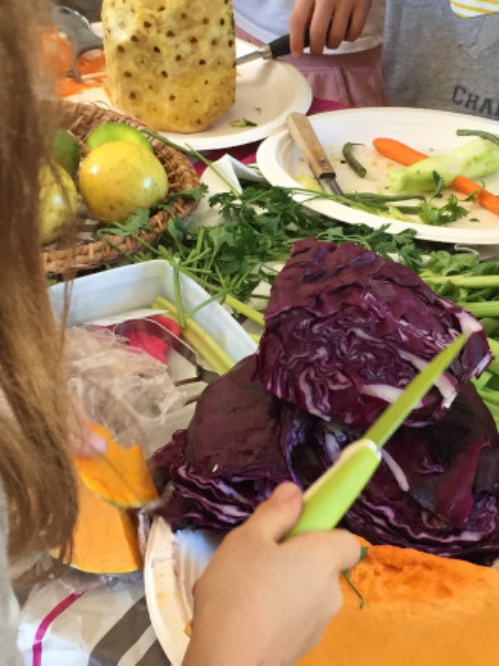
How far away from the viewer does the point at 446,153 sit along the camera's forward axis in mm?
1344

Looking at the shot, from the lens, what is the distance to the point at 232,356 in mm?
972

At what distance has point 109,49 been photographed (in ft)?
4.56

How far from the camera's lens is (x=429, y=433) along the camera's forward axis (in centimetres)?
76

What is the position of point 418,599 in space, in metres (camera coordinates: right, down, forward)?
(0.11, 0.18, 0.70)

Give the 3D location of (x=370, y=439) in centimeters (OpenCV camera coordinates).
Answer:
(7, 6, 58)

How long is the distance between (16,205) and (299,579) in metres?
0.27

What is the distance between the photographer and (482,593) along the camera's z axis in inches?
27.3

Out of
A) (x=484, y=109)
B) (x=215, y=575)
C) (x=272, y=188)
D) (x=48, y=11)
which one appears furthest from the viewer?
(x=484, y=109)

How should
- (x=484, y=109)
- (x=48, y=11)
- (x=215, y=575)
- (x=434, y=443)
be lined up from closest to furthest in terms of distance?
(x=48, y=11) → (x=215, y=575) → (x=434, y=443) → (x=484, y=109)

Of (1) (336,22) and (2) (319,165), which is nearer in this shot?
(2) (319,165)

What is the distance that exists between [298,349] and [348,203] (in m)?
0.48

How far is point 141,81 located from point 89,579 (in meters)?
0.77

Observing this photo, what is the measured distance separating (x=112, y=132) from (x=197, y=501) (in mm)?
582

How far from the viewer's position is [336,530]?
687 millimetres

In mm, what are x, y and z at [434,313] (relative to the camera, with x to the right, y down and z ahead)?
(139, -14, 800)

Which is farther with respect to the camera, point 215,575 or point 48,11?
point 215,575

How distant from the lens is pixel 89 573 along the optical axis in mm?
779

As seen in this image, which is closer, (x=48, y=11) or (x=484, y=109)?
(x=48, y=11)

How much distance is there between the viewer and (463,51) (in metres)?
1.59

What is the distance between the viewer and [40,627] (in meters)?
0.76

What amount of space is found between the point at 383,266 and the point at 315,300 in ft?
0.23

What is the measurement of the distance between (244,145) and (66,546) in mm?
841
